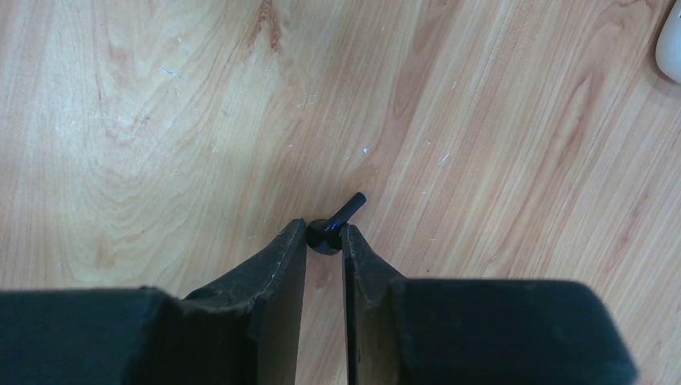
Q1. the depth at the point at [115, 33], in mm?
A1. 115 mm.

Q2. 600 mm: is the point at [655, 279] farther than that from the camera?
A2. No.

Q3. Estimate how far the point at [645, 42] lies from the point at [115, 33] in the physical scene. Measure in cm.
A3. 24.3 cm.

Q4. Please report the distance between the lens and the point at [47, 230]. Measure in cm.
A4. 12.6 cm.

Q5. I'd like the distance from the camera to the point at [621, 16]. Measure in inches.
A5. 6.6 in.

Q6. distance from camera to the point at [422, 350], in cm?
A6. 3.4 cm.

